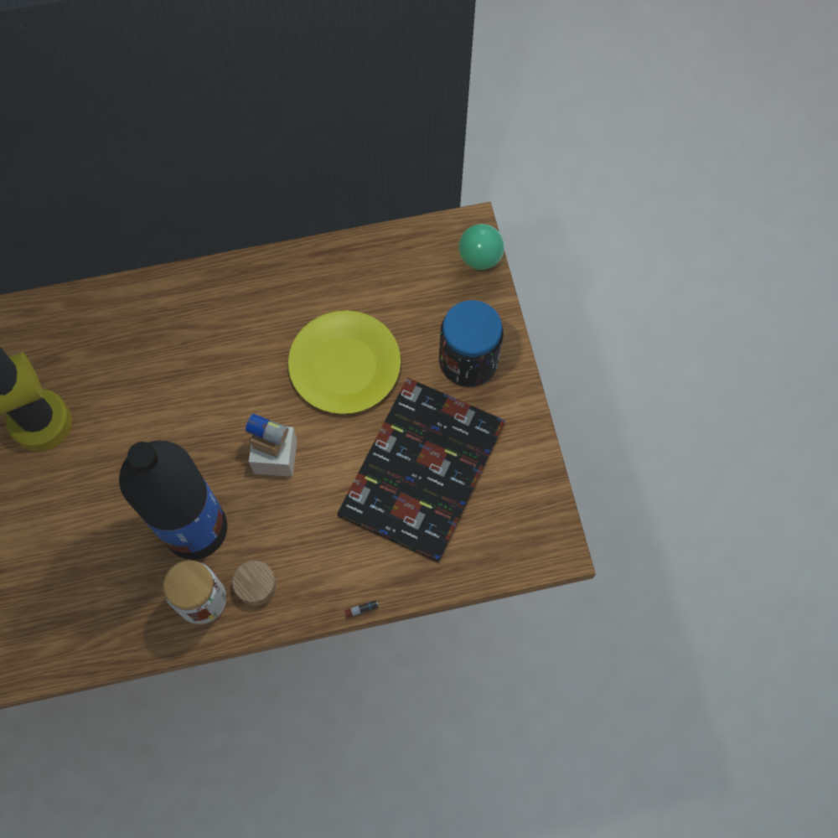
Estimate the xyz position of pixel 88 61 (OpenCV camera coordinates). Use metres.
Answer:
(-0.445, -0.481, 1.461)

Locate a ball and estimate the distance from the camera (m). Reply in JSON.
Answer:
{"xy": [481, 246], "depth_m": 1.556}

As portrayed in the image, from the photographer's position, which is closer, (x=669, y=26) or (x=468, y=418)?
(x=468, y=418)

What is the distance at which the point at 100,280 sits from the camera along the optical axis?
1604 mm

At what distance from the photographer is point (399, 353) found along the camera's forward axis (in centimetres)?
154.3

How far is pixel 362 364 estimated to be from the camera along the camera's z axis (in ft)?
5.098

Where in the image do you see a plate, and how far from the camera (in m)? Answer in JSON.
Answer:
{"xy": [344, 362], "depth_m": 1.555}

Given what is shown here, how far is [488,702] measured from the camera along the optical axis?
219.6cm

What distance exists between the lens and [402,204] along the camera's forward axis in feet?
6.457

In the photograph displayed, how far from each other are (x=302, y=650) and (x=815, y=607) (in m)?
1.072

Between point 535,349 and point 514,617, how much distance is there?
24.10 inches

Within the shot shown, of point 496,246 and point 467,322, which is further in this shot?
point 496,246

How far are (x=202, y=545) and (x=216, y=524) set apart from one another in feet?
0.111

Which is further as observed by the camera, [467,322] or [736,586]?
[736,586]

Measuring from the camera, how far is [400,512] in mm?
1472

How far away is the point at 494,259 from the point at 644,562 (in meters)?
0.976

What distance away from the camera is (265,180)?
1806 millimetres

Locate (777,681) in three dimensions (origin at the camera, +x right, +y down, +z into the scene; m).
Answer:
(0.731, 0.536, 2.213)

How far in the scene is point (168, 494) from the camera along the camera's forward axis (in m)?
1.227
